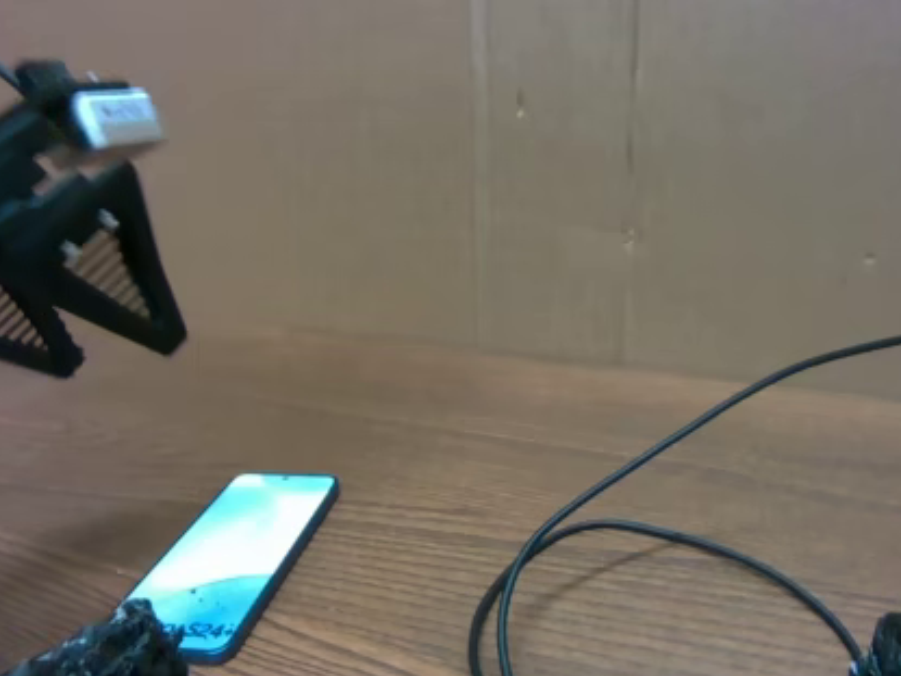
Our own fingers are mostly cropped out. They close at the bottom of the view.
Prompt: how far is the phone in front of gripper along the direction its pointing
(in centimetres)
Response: Approx. 22.6 centimetres

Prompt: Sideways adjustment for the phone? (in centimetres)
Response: Left by 17.3 centimetres

